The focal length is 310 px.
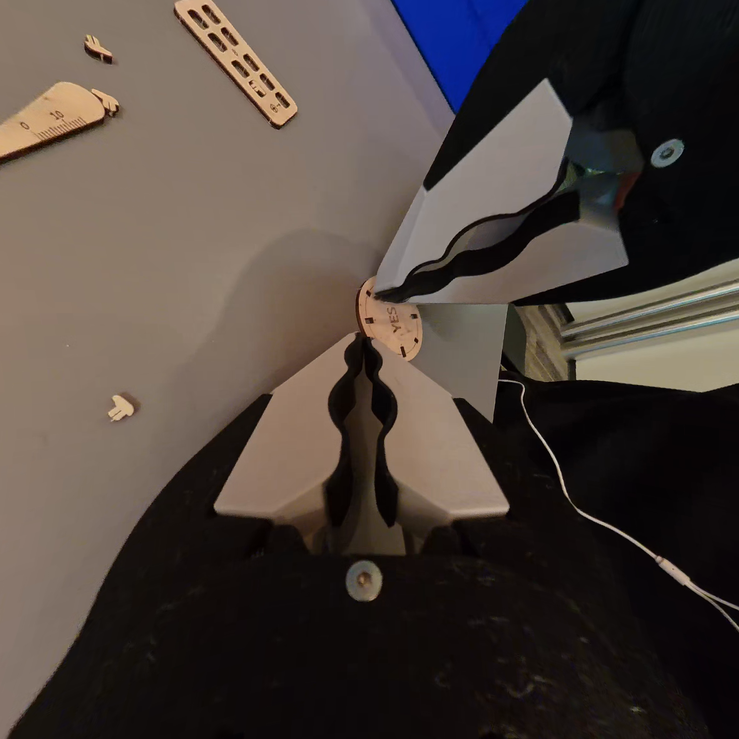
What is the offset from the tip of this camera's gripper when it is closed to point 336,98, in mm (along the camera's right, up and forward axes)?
(-20, 154, 40)

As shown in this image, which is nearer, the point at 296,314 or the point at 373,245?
the point at 296,314

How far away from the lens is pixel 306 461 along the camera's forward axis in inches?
2.95

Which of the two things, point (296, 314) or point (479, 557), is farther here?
point (296, 314)

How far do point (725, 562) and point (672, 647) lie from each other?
0.051 meters

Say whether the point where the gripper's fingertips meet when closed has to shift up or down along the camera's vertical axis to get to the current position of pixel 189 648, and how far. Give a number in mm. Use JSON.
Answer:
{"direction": "down", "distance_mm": 53}

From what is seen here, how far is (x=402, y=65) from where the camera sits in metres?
0.261

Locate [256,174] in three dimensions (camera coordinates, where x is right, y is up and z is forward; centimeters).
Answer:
(-5.1, 8.8, 14.1)

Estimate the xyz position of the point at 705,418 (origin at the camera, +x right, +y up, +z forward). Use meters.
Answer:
(0.229, -0.033, 0.211)

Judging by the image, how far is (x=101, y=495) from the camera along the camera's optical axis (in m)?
0.085

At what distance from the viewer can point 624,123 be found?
3.00 inches

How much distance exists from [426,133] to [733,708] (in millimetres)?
392

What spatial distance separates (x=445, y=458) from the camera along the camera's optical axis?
0.076m

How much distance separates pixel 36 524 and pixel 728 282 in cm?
339.5

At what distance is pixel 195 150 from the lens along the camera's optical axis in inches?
4.86

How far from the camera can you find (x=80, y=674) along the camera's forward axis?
0.043 meters

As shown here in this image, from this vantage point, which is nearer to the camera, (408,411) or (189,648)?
(189,648)

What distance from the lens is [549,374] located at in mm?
2588

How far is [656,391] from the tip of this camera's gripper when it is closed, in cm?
26.6

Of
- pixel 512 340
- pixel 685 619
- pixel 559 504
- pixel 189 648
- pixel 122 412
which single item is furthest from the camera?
pixel 512 340

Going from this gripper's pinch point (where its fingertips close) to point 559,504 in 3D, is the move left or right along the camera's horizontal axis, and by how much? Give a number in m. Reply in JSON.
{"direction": "right", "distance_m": 0.041}

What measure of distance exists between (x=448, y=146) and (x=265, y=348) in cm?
9.4

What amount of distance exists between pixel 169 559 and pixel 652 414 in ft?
1.007

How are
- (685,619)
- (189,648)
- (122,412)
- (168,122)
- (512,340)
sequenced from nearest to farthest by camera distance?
(189,648) → (122,412) → (168,122) → (685,619) → (512,340)

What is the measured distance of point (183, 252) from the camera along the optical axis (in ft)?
0.369

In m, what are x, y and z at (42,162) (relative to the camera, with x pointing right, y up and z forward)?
(-0.096, 0.061, 0.091)

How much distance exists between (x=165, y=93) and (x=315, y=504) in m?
0.161
